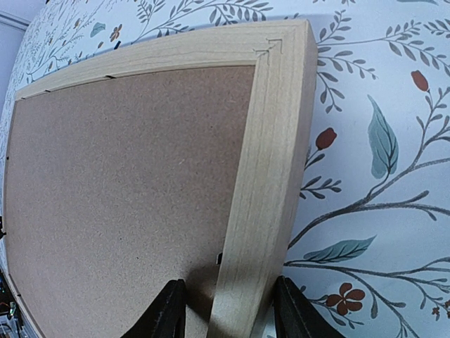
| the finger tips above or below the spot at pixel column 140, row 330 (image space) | above |
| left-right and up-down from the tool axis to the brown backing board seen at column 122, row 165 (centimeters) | left 6.0 / up 3.5 |
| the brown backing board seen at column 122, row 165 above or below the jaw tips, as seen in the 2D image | above |
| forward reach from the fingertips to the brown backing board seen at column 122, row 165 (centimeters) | 5.4 |
